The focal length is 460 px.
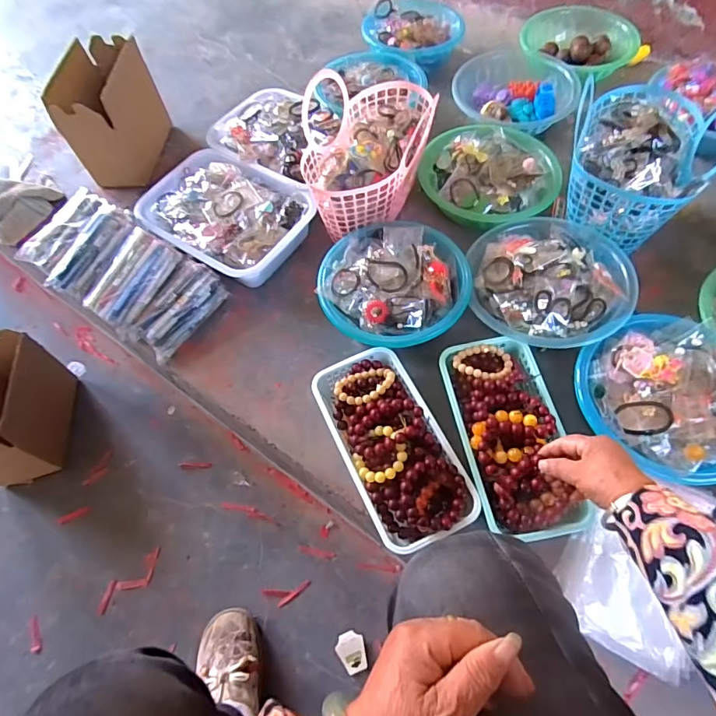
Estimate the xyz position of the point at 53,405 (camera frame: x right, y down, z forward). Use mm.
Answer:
(-547, 85, 830)

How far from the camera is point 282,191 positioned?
0.81 m

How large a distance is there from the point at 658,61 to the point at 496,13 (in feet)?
1.36

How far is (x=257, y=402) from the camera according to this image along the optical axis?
2.251 feet

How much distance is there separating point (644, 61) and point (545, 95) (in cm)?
36.8

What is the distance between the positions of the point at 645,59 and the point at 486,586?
1269mm

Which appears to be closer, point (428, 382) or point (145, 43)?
point (428, 382)

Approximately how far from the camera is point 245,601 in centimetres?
73.9

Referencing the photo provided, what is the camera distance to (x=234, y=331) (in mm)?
769

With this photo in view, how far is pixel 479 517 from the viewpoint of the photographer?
0.56 m

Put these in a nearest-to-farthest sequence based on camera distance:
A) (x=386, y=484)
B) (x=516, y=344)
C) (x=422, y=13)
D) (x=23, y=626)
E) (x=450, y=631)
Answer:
(x=450, y=631)
(x=386, y=484)
(x=516, y=344)
(x=23, y=626)
(x=422, y=13)

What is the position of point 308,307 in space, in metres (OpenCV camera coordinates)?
(-0.084, -0.086, 0.781)

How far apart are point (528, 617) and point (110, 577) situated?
2.308 feet

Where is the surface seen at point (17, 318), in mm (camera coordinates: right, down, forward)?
(-749, -86, 1016)

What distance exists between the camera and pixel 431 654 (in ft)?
0.90

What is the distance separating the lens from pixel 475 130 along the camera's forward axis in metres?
0.84

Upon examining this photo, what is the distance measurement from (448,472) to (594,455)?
0.555 feet

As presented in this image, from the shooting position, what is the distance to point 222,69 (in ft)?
3.70

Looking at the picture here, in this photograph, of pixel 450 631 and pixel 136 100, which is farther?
pixel 136 100

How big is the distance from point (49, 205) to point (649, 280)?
1.12 metres

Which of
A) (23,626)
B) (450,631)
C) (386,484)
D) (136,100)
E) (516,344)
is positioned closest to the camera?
(450,631)

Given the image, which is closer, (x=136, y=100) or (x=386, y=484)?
(x=386, y=484)

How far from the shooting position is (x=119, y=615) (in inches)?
29.03
